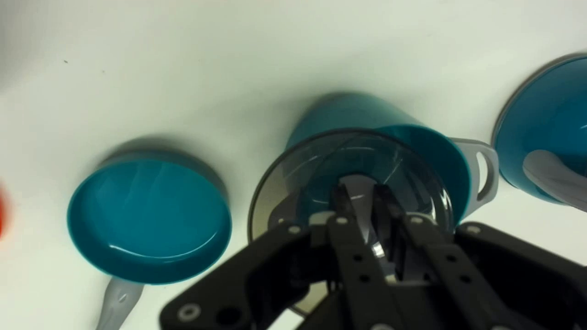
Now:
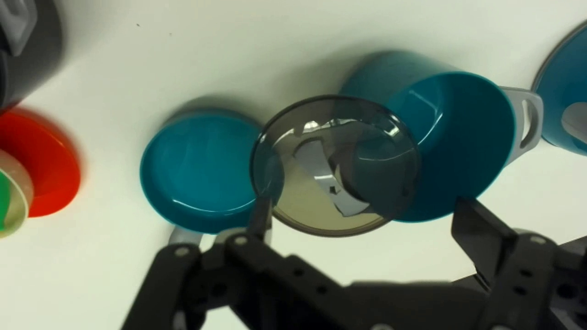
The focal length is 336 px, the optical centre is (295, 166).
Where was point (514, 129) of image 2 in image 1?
[470, 182]
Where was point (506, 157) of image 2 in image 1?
[463, 210]
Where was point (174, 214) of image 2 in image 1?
[108, 262]
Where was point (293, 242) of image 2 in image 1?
hidden
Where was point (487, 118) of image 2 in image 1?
[443, 168]
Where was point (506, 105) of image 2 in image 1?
[459, 158]
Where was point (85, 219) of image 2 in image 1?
[10, 267]
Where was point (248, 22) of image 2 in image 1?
[190, 61]
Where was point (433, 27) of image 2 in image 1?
[389, 70]
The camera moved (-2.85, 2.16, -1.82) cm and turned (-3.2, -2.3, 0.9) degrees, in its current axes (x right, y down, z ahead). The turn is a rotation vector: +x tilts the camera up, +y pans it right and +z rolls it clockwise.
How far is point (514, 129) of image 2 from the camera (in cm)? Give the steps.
Same point in image 1: (470, 182)
Lens distortion: small
With the camera's turn undone = (470, 182) rotated by (3.2, 2.3, -0.9) degrees = (487, 160)
Parallax in y = 160 - 129 = 31 px
Pixels from centre = 160 - 166 = -6 px
Depth = (focal length · move down - pixels from centre · move ahead) / parallax = (336 · 2.16 - (-6) · (-1.82)) / 31 = (725.76 - 10.92) / 31 = 714.84 / 31 = 23.1 cm
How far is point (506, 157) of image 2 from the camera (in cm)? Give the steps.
Same point in image 1: (463, 210)
Lens distortion: small
With the camera's turn undone = (463, 210) rotated by (3.2, 2.3, -0.9) degrees = (480, 189)
Parallax in y = 189 - 157 = 32 px
Pixels from centre = 189 - 166 = 23 px
Depth = (focal length · move down - pixels from centre · move ahead) / parallax = (336 · 2.16 - 23 · (-1.82)) / 32 = (725.76 - (-41.86)) / 32 = 767.62 / 32 = 24.0 cm
